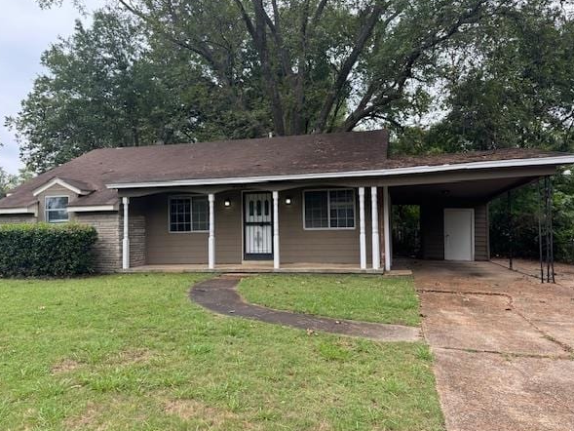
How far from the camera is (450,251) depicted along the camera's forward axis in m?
14.6

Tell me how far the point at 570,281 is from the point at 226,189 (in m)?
8.55

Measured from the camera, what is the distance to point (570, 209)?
14923 millimetres

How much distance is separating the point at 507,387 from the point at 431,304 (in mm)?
3271

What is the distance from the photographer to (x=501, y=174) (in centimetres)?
840

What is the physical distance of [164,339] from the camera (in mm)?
4367

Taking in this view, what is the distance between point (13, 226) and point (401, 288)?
380 inches

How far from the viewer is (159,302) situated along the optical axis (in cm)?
627

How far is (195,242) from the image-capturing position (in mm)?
11891

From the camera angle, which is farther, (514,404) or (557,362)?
(557,362)

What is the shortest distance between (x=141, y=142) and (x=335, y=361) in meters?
21.8

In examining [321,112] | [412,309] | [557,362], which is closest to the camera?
[557,362]

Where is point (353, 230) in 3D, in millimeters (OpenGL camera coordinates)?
(1768, -405, -10696)

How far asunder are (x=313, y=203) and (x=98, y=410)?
28.2ft

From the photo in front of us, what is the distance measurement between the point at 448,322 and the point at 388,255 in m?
4.73

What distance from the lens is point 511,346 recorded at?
14.4ft

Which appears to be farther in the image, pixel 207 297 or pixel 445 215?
pixel 445 215

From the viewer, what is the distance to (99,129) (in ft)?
72.2

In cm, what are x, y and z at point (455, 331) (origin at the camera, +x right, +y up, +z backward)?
(210, -144, -496)

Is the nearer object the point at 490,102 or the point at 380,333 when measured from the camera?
the point at 380,333

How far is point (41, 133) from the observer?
2275 cm

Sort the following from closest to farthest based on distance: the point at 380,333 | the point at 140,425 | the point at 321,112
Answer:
1. the point at 140,425
2. the point at 380,333
3. the point at 321,112

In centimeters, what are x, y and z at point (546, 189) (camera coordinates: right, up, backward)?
(557, 55, -861)
